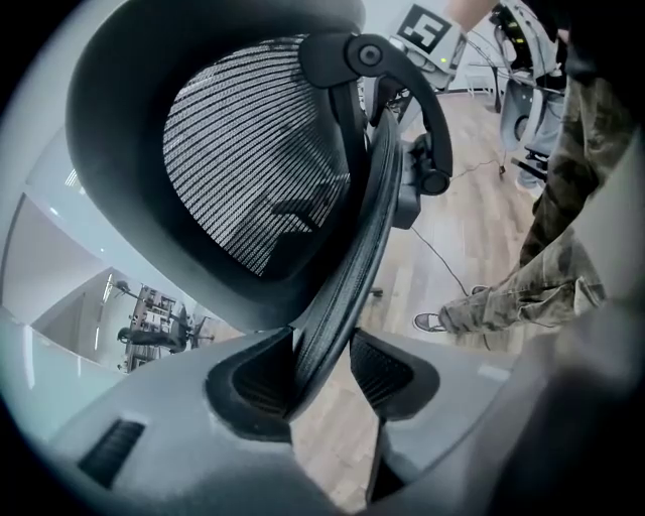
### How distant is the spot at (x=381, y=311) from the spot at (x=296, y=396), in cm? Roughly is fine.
90 cm

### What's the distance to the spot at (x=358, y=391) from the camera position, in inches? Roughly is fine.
27 in

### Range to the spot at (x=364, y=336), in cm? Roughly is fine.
8 cm

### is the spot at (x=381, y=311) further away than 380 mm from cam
yes

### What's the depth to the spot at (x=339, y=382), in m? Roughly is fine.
0.76 m

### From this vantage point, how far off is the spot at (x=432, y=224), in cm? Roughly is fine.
91 cm

